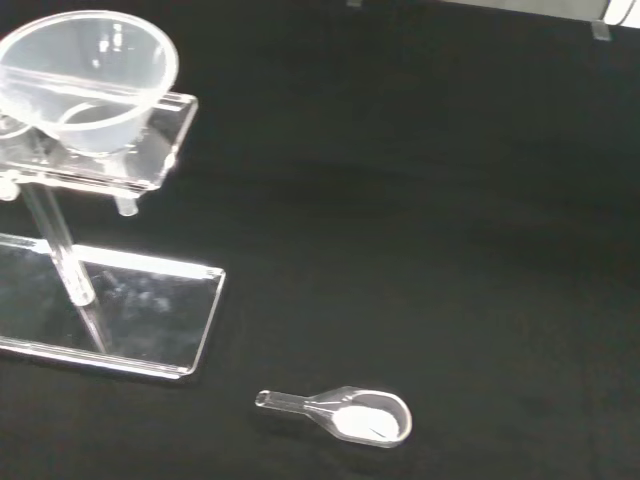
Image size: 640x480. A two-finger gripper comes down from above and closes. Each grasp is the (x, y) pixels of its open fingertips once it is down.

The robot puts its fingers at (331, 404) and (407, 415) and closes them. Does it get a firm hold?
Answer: No

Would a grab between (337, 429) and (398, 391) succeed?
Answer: No

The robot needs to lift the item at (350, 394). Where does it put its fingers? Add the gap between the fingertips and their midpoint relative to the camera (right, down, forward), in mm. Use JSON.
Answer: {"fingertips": [[357, 445], [380, 377]], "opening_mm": 53, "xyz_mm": [32, 119, 429]}

